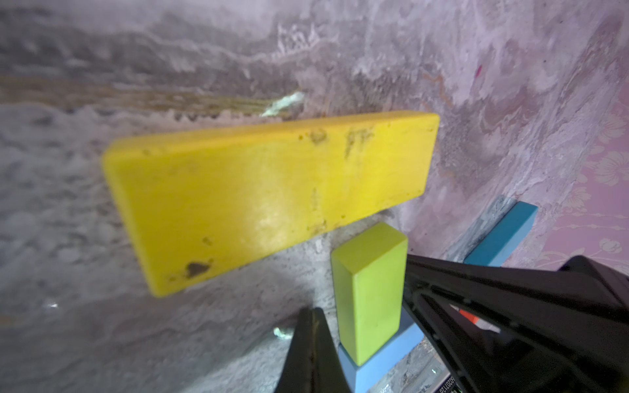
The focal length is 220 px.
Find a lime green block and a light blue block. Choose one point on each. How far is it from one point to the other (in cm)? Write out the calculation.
Lime green block: at (370, 259), depth ~ 8.4 cm
Light blue block: at (490, 254), depth ~ 18.1 cm
Difference in the image plane ~ 12.6 cm
Depth difference = 18.1 - 8.4 = 9.7 cm
Straight-line distance = sqrt(difference in the image plane**2 + depth difference**2) = sqrt(12.6**2 + 9.7**2) = 15.9 cm
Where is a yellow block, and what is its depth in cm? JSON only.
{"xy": [221, 195], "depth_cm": 4.5}
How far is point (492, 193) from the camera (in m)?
0.168
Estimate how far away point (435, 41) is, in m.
0.082
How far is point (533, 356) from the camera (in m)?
0.085
